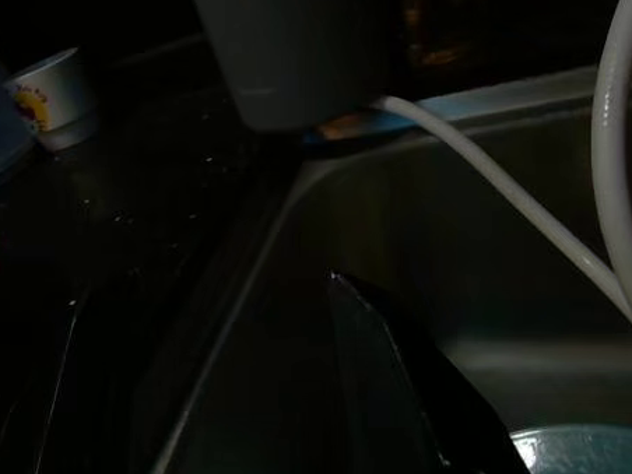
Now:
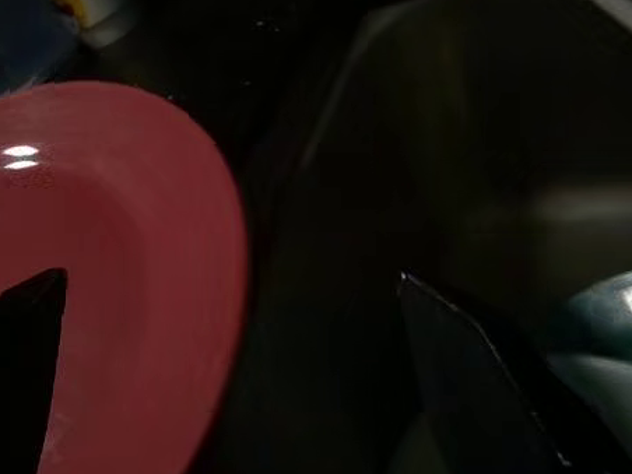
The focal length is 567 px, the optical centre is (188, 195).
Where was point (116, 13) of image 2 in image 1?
[76, 121]
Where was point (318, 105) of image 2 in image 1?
[254, 246]
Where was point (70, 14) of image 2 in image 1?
[31, 117]
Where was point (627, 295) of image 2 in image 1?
hidden
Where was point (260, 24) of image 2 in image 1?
[209, 160]
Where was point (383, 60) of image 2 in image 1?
[316, 209]
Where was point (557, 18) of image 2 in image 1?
[463, 193]
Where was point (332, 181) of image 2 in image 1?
[261, 319]
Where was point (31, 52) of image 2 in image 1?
out of view
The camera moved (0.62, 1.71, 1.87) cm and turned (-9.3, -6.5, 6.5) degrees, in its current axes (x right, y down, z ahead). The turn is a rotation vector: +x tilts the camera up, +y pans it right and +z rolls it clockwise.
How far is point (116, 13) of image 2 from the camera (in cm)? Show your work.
Match in image 1: (76, 121)
Lens distortion: small
With the camera's turn undone = (76, 121) rotated by (9.3, 6.5, -6.5) degrees = (126, 37)
Parallax in y = 37 - 13 = 24 px
Pixels from centre = 37 - 195 = -158 px
Depth = (focal length · move down - pixels from centre · move ahead) / parallax = (567 · 1.71 - (-158) · 1.87) / 24 = (969.57 - (-295.46)) / 24 = 1265.03 / 24 = 52.7 cm
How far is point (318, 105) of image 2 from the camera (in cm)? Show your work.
Match in image 1: (254, 246)
Lens distortion: small
With the camera's turn undone = (254, 246) rotated by (9.3, 6.5, -6.5) degrees = (321, 142)
Parallax in y = 142 - 105 = 37 px
Pixels from centre = 142 - 195 = -53 px
Depth = (focal length · move down - pixels from centre · move ahead) / parallax = (567 · 1.71 - (-53) · 1.87) / 37 = (969.57 - (-99.11)) / 37 = 1068.68 / 37 = 28.9 cm
